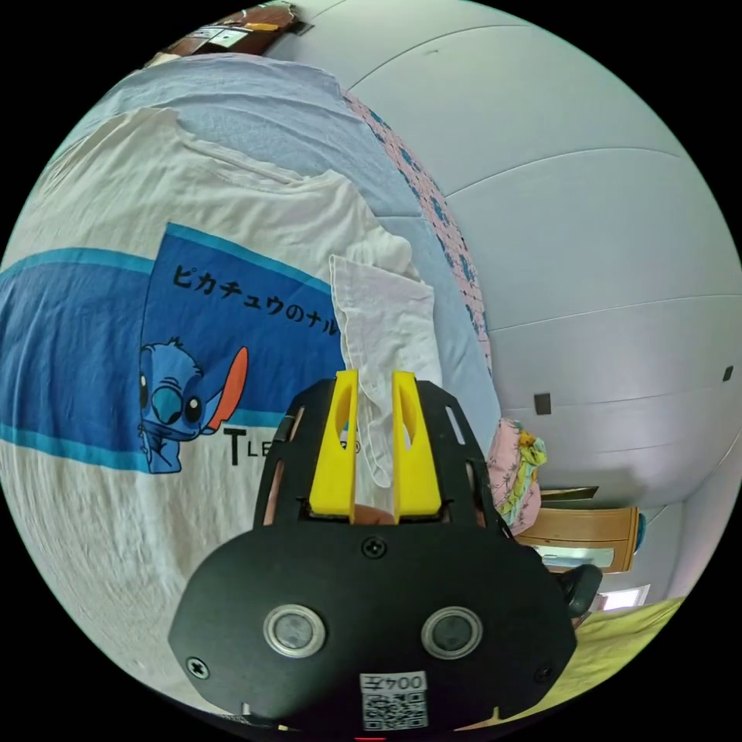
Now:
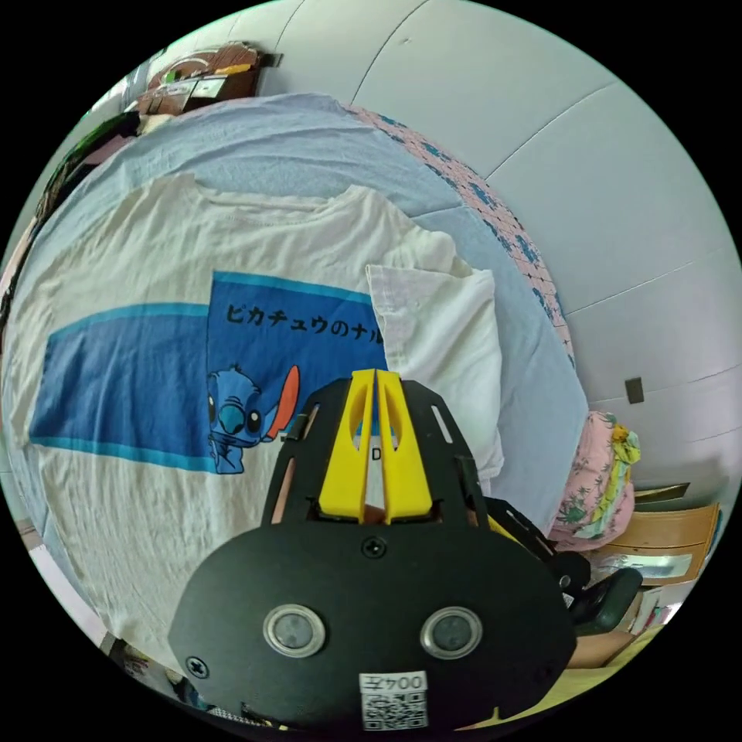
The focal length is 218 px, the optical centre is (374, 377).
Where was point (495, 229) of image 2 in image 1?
[443, 245]
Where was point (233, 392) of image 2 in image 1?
[170, 372]
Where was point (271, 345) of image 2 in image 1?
[220, 320]
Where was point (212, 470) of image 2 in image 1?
[144, 468]
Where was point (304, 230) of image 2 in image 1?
[274, 201]
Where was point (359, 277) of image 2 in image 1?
[321, 263]
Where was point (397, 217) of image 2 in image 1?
[364, 213]
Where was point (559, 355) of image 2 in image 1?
[480, 366]
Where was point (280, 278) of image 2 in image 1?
[240, 246]
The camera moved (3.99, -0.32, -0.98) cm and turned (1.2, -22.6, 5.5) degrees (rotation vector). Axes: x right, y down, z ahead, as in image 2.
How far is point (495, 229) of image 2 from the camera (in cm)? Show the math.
Match in image 1: (443, 245)
Lens distortion: too large to triangulate
Estimated depth: about 47.4 cm
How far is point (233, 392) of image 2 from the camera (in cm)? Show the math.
Match in image 1: (170, 372)
Lens distortion: too large to triangulate
Estimated depth: about 18.9 cm
